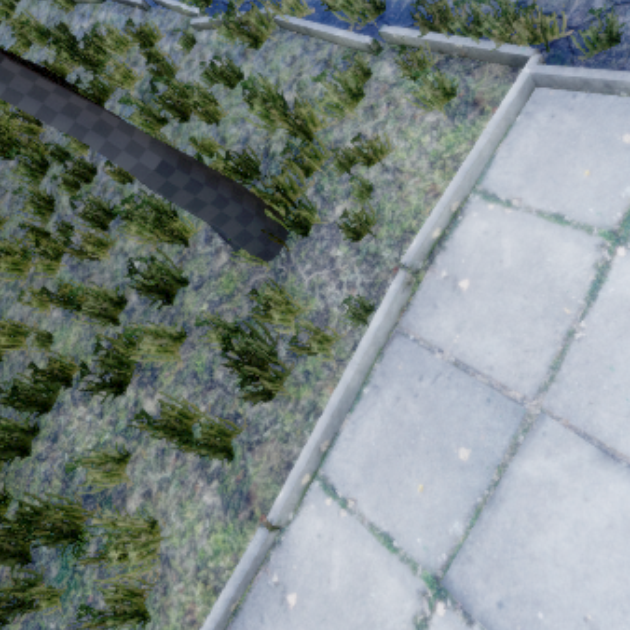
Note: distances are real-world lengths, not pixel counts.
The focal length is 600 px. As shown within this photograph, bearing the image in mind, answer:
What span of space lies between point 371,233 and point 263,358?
113 centimetres

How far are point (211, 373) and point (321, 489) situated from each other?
4.40 ft

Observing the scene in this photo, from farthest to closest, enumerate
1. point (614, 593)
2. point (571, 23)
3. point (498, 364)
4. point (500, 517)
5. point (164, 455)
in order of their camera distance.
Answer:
point (164, 455)
point (571, 23)
point (498, 364)
point (500, 517)
point (614, 593)

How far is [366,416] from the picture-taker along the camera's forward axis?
3713 mm

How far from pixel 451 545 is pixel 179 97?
15.8 ft

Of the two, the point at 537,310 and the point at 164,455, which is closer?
the point at 537,310

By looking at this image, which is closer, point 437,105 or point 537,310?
point 537,310

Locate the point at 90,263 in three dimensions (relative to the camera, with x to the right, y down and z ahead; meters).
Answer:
(-2.21, -0.57, 6.25)

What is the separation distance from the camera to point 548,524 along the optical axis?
9.46 ft

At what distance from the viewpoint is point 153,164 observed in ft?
12.2

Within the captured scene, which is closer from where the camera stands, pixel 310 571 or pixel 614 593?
pixel 614 593

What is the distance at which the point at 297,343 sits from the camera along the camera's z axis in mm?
4230

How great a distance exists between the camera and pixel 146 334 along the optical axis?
473 cm

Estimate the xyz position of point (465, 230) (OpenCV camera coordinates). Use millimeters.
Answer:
(956, -544, 3658)

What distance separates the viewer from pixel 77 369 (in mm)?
5696

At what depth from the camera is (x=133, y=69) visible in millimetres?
6932

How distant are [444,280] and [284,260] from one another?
1.40 metres

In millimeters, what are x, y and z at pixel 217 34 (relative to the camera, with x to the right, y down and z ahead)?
(-1092, -3146, 6390)

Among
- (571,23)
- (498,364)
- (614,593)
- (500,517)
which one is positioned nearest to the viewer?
(614,593)

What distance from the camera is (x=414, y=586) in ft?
10.6

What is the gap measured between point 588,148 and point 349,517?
2537 mm

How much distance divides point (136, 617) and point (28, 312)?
11.8 feet

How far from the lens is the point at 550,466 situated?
2949 mm
